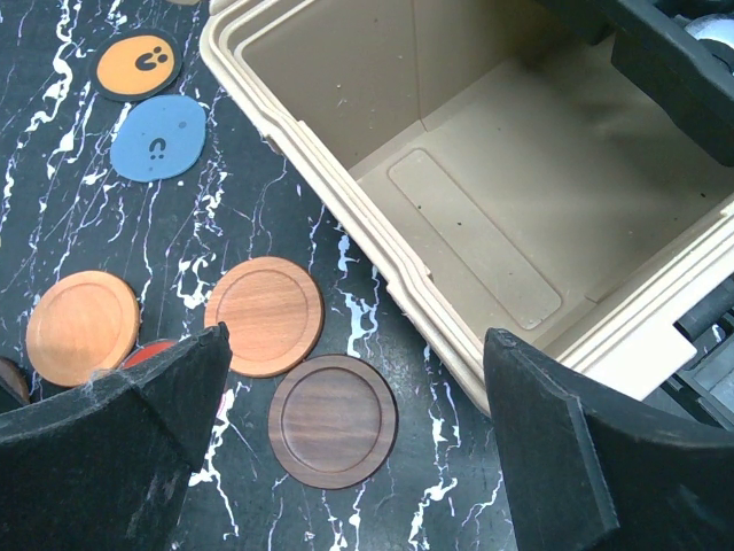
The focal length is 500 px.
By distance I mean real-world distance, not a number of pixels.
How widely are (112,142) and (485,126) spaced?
1.047ft

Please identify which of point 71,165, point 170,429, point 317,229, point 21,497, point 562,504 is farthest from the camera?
point 71,165

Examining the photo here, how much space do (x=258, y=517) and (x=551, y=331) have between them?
23.4cm

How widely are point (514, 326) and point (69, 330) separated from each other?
0.334m

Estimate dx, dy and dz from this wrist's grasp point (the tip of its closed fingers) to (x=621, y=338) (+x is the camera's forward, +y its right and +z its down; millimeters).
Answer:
(20, 93, 3)

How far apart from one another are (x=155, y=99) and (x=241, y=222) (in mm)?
152

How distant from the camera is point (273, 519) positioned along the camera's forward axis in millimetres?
329

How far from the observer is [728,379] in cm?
20.3

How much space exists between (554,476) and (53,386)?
1.306 ft

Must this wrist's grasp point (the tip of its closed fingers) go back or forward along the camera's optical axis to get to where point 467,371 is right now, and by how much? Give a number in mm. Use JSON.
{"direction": "forward", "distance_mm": 28}

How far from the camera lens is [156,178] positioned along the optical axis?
1.382 ft

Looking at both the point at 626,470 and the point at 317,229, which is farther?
the point at 317,229

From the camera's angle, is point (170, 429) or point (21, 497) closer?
point (21, 497)

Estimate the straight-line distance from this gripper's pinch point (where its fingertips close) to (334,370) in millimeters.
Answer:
206

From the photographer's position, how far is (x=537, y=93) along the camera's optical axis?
1.294 feet

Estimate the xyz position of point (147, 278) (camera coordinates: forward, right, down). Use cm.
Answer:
(39.5, -17.3, 0.2)

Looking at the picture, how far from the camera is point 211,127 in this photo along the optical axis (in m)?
0.432

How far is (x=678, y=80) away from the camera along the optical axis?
8.72 inches

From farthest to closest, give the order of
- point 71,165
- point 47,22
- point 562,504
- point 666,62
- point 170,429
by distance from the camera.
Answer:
point 47,22
point 71,165
point 666,62
point 170,429
point 562,504

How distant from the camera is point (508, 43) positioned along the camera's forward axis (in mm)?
383

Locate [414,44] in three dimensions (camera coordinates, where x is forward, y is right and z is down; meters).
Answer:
(0.318, 0.031, -0.148)

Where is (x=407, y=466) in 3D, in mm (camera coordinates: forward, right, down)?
(328, 27, 127)

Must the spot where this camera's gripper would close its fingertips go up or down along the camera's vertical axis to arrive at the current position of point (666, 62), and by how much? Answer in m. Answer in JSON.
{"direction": "up", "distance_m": 0.110}

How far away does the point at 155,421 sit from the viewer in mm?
101

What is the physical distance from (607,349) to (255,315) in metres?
0.258

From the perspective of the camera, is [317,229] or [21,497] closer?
[21,497]

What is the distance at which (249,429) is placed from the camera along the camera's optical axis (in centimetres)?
34.9
